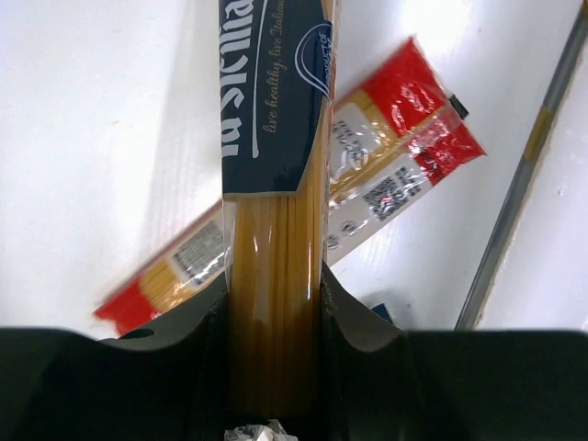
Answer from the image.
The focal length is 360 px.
Is the point at (x=258, y=150) more in the foreground than the point at (x=465, y=163)? Answer yes or no. -> yes
In this photo, does the point at (x=80, y=83) lie less than 30 centimeters from the point the shot was taken from? Answer yes or no. -> yes
What is the direct line distance between the point at (x=260, y=81) and the point at (x=378, y=319) (centimeters)? No need to be exact. Number only. -> 8
I need the actual distance from the point at (x=80, y=83) to the point at (x=188, y=187), not the on-screen one. (Unit: centimeters) No need to be exact. Number only. -> 9
Guess how far the point at (x=514, y=264) is from the lens. (Unit: centimeters) No need to be exact. Number only. -> 28
